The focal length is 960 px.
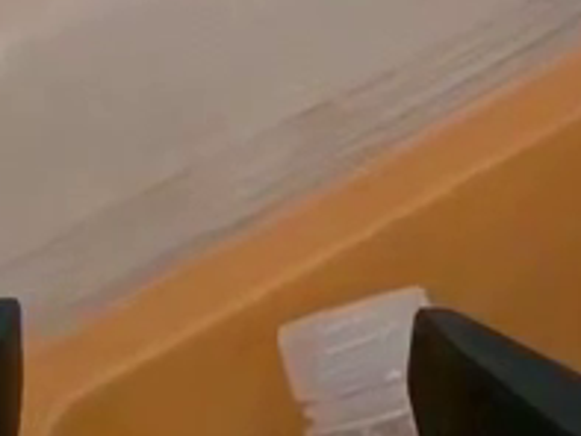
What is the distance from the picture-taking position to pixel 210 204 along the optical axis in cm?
22.1

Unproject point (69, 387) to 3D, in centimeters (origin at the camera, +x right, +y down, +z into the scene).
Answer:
(-5.0, 3.9, 21.3)

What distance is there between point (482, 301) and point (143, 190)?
0.264 ft

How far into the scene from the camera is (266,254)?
0.724 feet

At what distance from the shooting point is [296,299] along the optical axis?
220 millimetres

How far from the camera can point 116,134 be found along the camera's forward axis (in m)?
0.22

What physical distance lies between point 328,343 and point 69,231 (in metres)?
0.07

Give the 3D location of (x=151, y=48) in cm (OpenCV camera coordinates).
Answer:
(-3.3, -4.0, 22.5)

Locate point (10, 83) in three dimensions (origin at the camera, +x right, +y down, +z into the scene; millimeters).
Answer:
(-67, -32, 221)

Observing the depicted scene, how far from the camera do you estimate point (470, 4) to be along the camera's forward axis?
0.23 meters

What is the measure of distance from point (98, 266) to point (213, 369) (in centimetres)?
3.5

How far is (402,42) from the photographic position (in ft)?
0.75

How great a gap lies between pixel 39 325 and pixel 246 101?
2.79 inches

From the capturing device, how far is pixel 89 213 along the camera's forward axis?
21.9 centimetres

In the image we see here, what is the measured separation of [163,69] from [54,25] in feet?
0.09

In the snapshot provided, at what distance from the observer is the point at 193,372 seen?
0.709 ft

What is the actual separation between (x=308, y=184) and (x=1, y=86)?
3.00 inches

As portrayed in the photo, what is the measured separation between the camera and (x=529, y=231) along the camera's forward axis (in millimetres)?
226
